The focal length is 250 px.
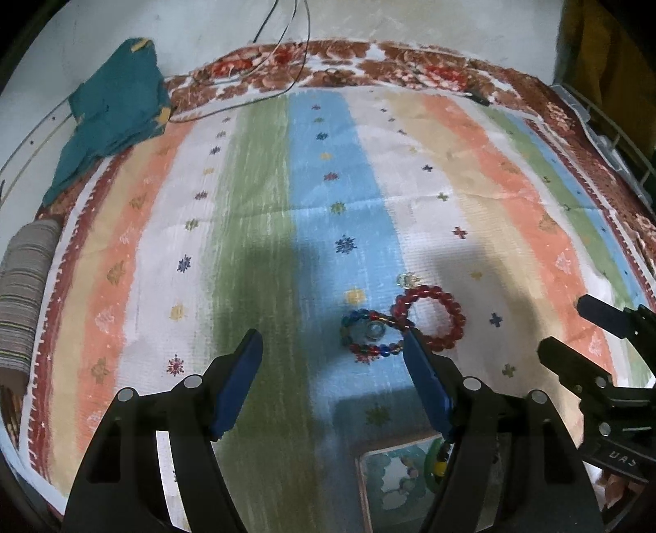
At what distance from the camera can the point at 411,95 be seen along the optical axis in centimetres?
49.3

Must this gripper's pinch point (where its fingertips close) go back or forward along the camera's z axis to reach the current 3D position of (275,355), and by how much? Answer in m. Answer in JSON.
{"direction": "forward", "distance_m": 0.080}

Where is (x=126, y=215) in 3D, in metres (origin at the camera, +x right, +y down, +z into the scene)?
(-0.336, -0.089, 0.302)

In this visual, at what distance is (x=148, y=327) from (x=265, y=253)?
6.30 inches

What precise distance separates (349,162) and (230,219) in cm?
18.7

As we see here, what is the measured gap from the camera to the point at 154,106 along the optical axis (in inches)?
17.91

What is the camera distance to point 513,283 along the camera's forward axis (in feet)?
0.798

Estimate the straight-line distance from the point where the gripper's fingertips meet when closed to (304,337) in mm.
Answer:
97

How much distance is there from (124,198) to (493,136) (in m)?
0.758

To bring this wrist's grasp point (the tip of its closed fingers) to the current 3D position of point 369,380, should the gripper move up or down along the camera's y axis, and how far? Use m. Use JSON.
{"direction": "down", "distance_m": 0.061}

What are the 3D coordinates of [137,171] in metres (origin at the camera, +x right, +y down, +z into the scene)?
(-0.393, -0.199, 0.364)

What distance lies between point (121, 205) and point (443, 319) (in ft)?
1.693

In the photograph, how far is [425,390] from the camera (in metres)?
0.085

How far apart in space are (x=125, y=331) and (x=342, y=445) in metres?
0.262

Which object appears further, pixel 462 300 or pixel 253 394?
pixel 462 300

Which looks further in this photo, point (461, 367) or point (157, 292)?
point (157, 292)

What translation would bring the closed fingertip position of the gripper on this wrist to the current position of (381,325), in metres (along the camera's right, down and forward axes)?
(0.046, 0.017, 0.097)

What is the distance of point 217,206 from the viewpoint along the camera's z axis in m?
0.303

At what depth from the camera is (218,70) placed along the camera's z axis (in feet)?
1.829

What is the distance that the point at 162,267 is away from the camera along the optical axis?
255 mm

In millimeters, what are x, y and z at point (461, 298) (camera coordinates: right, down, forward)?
(134, 30, 237)

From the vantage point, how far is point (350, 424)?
0.598ft

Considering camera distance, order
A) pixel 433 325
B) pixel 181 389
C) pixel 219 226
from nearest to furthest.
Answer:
pixel 181 389 < pixel 433 325 < pixel 219 226

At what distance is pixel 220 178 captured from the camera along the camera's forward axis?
332 mm

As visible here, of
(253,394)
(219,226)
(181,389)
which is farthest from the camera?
(219,226)

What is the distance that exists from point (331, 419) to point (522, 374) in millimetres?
197

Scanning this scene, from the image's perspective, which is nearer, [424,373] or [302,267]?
[424,373]
